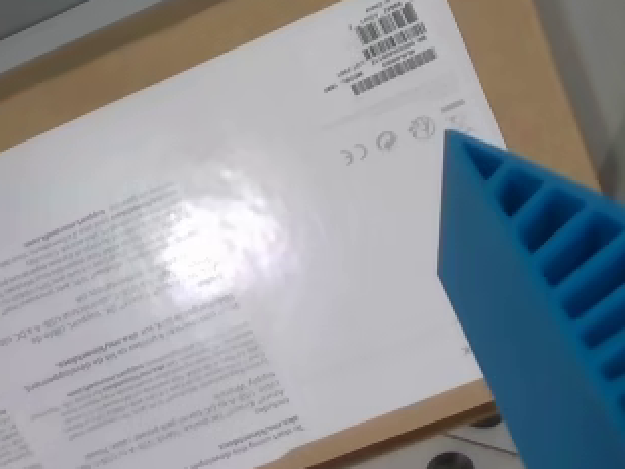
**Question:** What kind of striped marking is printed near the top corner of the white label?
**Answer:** Black barcodes

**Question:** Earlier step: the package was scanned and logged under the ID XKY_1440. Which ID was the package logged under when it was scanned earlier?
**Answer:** XKY_1440

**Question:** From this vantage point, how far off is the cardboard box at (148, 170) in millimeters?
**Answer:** 336 millimetres

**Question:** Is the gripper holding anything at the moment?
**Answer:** No, it doesn't appear to be holding anything.

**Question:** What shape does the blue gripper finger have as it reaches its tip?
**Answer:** A tapered wedge

